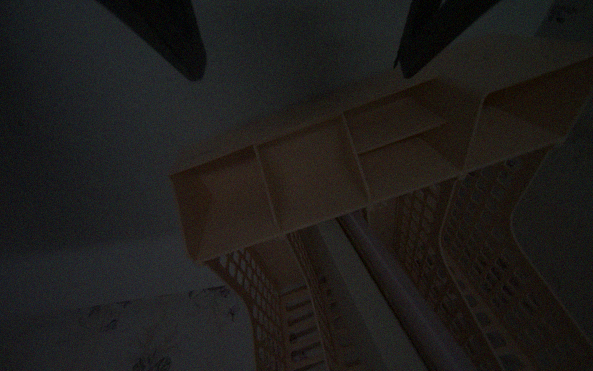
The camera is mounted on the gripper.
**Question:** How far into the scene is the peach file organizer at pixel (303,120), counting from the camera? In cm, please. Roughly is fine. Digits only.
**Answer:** 18

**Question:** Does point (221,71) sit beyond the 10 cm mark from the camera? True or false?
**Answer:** true

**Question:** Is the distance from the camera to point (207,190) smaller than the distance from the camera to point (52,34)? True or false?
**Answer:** false

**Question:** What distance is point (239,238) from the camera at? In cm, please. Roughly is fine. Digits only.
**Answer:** 19

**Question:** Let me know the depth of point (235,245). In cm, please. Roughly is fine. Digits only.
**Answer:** 18

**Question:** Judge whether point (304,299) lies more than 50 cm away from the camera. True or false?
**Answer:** false

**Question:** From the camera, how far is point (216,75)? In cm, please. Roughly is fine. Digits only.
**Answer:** 18

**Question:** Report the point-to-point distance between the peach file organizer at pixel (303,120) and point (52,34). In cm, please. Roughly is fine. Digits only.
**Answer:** 19

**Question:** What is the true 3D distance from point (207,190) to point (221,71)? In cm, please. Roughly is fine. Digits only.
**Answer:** 12

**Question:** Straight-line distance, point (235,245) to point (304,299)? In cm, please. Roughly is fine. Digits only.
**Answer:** 27

